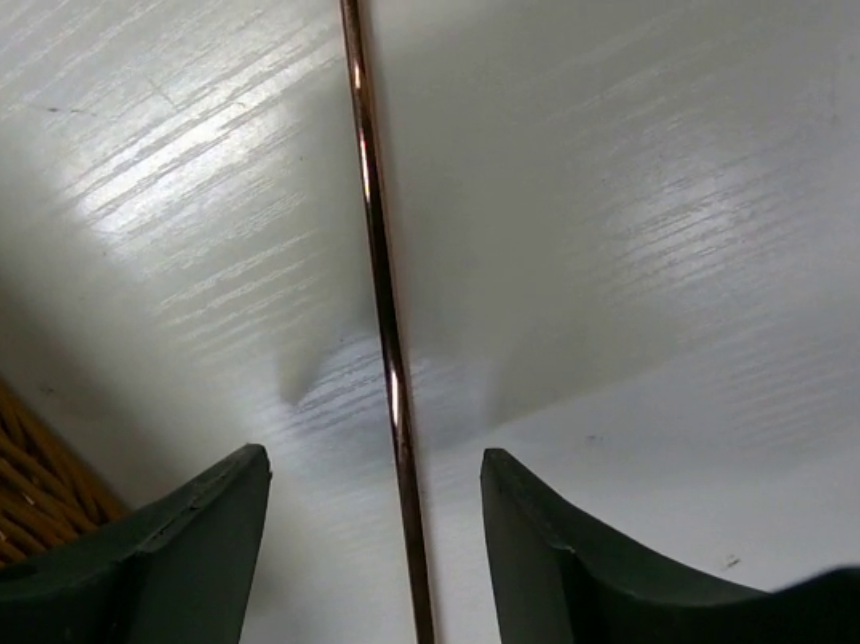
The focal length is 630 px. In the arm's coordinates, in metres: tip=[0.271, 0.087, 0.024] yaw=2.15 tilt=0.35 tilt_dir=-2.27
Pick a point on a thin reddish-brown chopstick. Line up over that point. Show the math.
Thin reddish-brown chopstick: at (399, 393)
Going straight down, the gripper lands at: (378, 433)
Offset right in the image ≈ 0.006 m
Offset up in the image ≈ 0.013 m
Image right, in the arm's axes = (cos(yaw), sin(yaw)) = (cos(2.15), sin(2.15)) = (-0.547, 0.837)
Image up, in the arm's axes = (-sin(yaw), cos(yaw)) = (-0.837, -0.547)
Move = offset right * image right + offset up * image up = 0.006 * (-0.547, 0.837) + 0.013 * (-0.837, -0.547) = (-0.014, -0.002) m
Goal = tip + move = (0.271, 0.087) + (-0.014, -0.002) = (0.257, 0.085) m
Distance to move = sqrt((-0.014)^2 + (-0.002)^2) = 0.014 m
Already lined up (within 0.02 m)? 0.014 < 0.02, so yes
